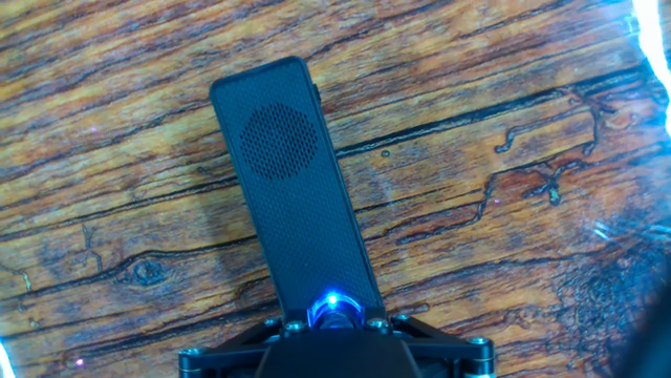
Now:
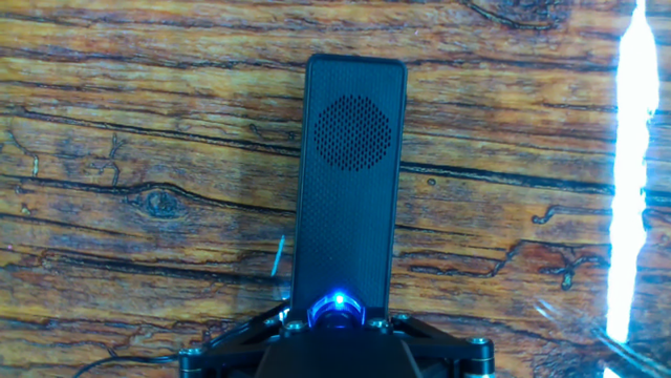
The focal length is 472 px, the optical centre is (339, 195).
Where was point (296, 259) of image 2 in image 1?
[274, 278]
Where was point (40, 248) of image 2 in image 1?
[59, 352]
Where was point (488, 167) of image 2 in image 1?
[432, 118]
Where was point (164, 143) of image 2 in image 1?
[128, 216]
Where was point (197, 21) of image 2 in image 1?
[114, 95]
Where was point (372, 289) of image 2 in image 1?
[357, 279]
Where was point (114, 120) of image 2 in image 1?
[78, 213]
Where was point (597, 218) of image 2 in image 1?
[559, 124]
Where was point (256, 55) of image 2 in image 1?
[177, 103]
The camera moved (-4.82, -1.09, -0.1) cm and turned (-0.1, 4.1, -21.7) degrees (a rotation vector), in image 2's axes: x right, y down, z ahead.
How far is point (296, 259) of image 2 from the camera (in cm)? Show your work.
Match in image 1: (274, 278)
Lens distortion: small
Without the rotation = (274, 278) rotated by (0.1, -4.1, 21.7) degrees = (214, 242)
Disparity in x = 214 − 296 = -82 px
Pixels from centre = 214 − 339 = -125 px
Depth = (focal length × move right − pixels from centre × move ahead) ÷ disparity = (472 × (-4.82) − (-125) × (-0.1)) ÷ (-82) = (-2275.04 − 12.5) ÷ (-82) = -2287.54 ÷ (-82) = 27.9 cm
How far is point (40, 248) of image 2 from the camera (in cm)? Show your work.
Match in image 1: (59, 352)
Lens distortion: small
Without the rotation = (59, 352) rotated by (0.1, -4.1, 21.7) degrees = (-29, 232)
Disparity in x = -29 − 40 = -69 px
Pixels from centre = -29 − 339 = -368 px
Depth = (focal length × move right − pixels from centre × move ahead) ÷ disparity = (472 × (-4.82) − (-368) × (-0.1)) ÷ (-69) = (-2275.04 − 36.8) ÷ (-69) = -2311.84 ÷ (-69) = 33.5 cm
